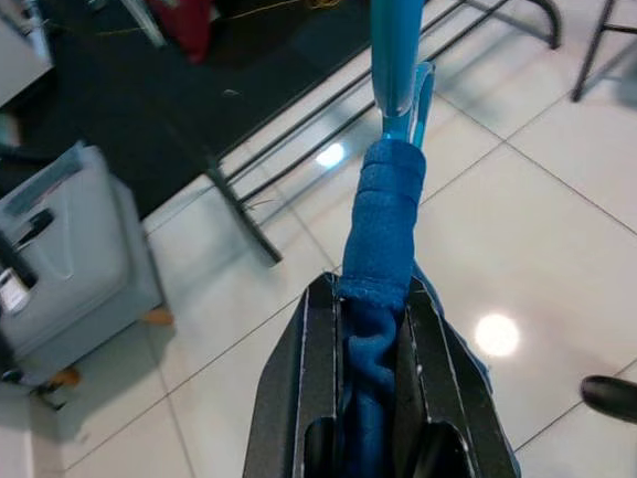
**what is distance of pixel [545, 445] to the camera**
0.779 m.

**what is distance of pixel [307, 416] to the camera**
0.065 m.

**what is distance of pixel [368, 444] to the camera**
0.076 m.

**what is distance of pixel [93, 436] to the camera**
1.067 m.

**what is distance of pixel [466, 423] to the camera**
0.065 m.

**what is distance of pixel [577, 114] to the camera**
1.052 m.

